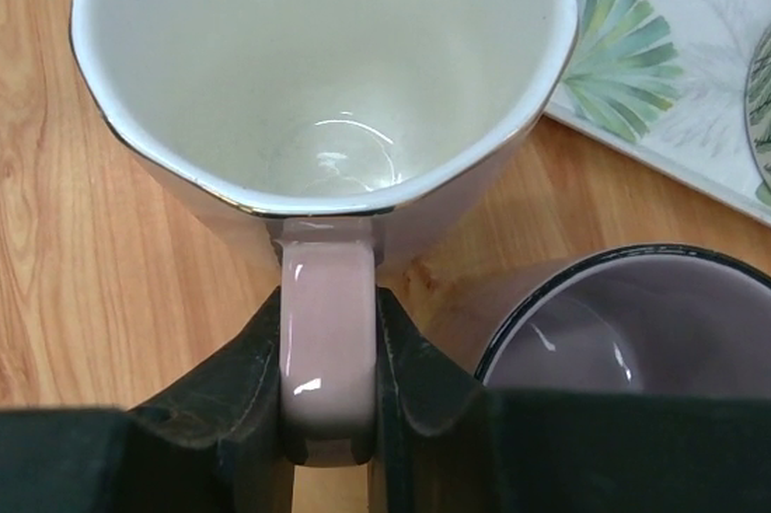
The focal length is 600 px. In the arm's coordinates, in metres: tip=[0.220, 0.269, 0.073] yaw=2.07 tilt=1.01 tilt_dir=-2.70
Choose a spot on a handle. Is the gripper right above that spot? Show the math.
Handle: pixel (327, 283)
Where the gripper would land: (307, 303)
Offset right in the picture: about 0.001 m
Offset up in the picture: about 0.003 m
Picture right, in the arm's axes = (cos(yaw), sin(yaw)) = (cos(2.07), sin(2.07)) = (-0.479, 0.878)
Picture up, in the arm's axes = (-sin(yaw), cos(yaw)) = (-0.878, -0.479)
Move = offset right * picture right + offset up * picture up = 0.001 * (-0.479, 0.878) + 0.003 * (-0.878, -0.479) = (-0.003, -0.001) m
Target = tip + move = (0.220, 0.269) + (-0.003, -0.001) = (0.217, 0.268) m
Distance to move = sqrt((-0.003)^2 + (-0.001)^2) = 0.003 m
Lined up (within 0.02 m)? 0.003 < 0.02, so yes
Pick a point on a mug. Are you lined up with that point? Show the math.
Mug: pixel (649, 318)
Where the gripper would land: (307, 303)
Offset right in the picture: about 0.109 m
Offset up in the picture: about -0.006 m
Picture right, in the arm's axes = (cos(yaw), sin(yaw)) = (cos(2.07), sin(2.07)) = (-0.479, 0.878)
Picture up, in the arm's axes = (-sin(yaw), cos(yaw)) = (-0.878, -0.479)
Move = offset right * picture right + offset up * picture up = 0.109 * (-0.479, 0.878) + (-0.006) * (-0.878, -0.479) = (-0.047, 0.099) m
Target = tip + move = (0.220, 0.269) + (-0.047, 0.099) = (0.173, 0.368) m
Distance to move = sqrt((-0.047)^2 + 0.099^2) = 0.110 m
Lined up (within 0.02 m)? 0.110 >= 0.02, so no
